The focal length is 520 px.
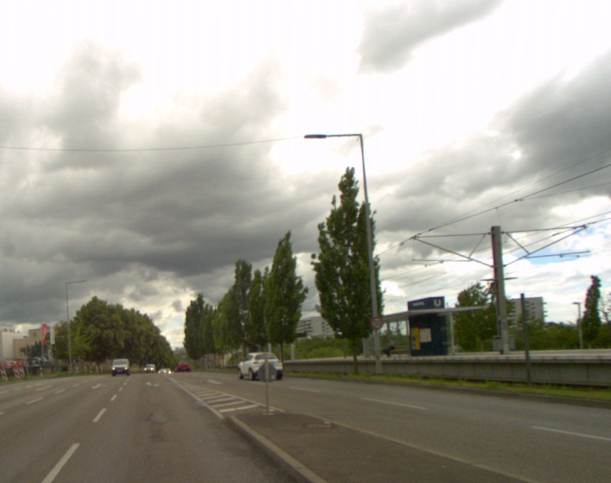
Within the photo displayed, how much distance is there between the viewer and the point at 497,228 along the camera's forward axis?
101ft

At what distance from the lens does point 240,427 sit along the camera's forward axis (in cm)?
990

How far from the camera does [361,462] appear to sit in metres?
7.00

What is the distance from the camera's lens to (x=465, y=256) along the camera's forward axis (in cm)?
2974

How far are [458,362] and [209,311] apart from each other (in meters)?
45.5

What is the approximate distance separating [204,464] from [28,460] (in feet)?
9.41

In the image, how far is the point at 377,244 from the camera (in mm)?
29201

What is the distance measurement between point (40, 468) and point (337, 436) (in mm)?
5043

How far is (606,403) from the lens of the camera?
539 inches

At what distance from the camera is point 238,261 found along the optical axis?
49932 mm

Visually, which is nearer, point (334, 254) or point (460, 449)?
point (460, 449)

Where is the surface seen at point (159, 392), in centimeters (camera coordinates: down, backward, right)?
(618, -2067, -600)

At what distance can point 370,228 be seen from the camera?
26000 millimetres

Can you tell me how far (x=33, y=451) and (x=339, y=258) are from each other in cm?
2125

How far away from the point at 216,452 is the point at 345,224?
21917 millimetres

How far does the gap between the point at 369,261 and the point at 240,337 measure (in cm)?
2192

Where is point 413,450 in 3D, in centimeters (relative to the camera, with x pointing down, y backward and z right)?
(329, -861, 166)

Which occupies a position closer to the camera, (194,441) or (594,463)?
(594,463)

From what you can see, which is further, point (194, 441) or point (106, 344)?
point (106, 344)

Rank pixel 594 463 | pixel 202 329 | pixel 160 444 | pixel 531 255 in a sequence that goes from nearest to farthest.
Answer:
1. pixel 594 463
2. pixel 160 444
3. pixel 531 255
4. pixel 202 329

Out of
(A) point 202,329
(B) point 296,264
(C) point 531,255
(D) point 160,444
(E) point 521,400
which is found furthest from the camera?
(A) point 202,329

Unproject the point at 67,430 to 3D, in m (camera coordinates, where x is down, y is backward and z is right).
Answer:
(3.98, -9.97, -5.04)

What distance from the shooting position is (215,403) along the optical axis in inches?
621
